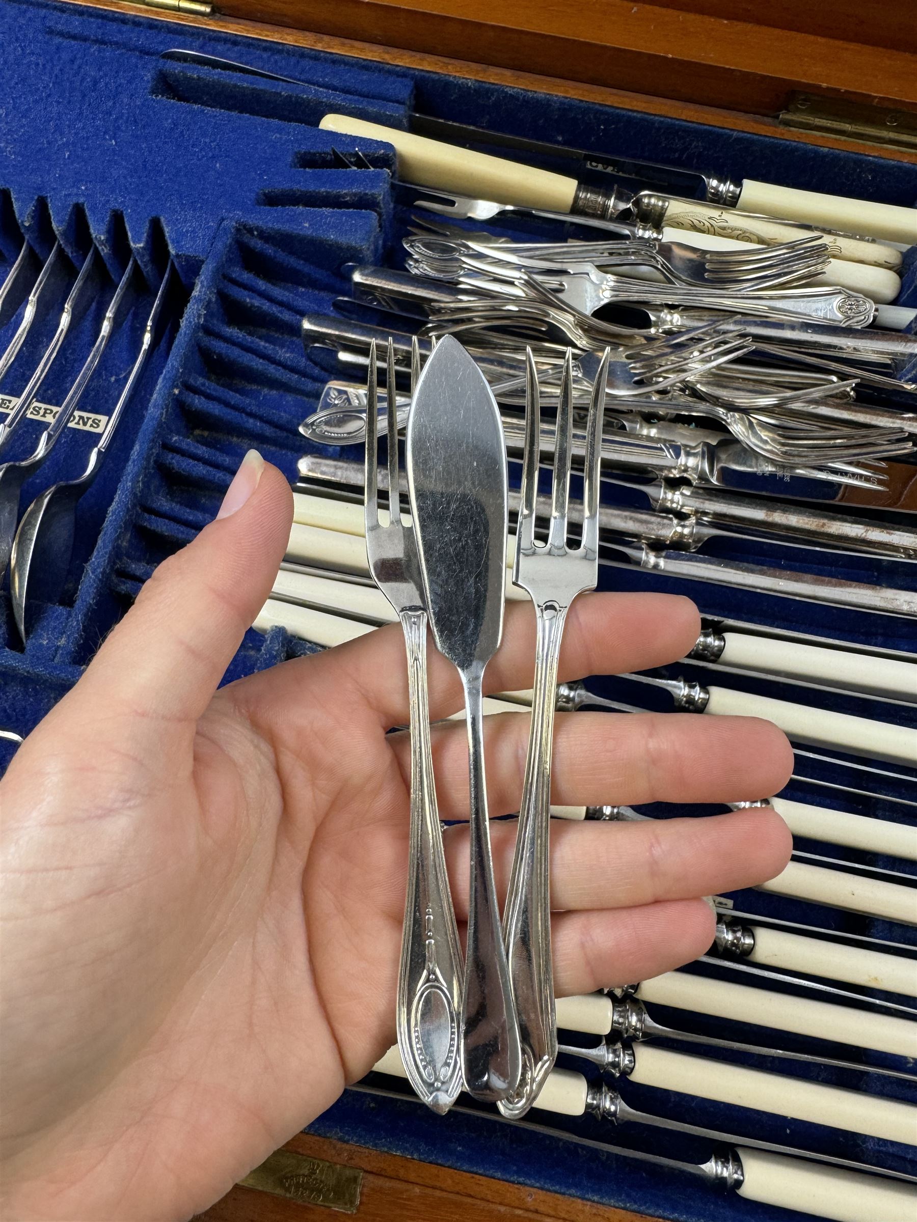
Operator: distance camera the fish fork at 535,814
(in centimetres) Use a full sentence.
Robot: The depth of the fish fork at 535,814 is 20.9 cm.
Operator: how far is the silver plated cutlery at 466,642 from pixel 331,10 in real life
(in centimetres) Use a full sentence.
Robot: As the crow flies, pixel 331,10 to the silver plated cutlery at 466,642 is 20.7 cm.
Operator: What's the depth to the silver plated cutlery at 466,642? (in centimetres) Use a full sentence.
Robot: Measured from the camera, the silver plated cutlery at 466,642 is 21.5 cm away.
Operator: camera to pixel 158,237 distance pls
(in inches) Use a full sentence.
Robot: Measured from the camera, pixel 158,237 is 11.7 in away.
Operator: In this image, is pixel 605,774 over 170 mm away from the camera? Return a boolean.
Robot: True
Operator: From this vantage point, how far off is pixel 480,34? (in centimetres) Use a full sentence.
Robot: The estimated depth of pixel 480,34 from the camera is 31.7 cm.
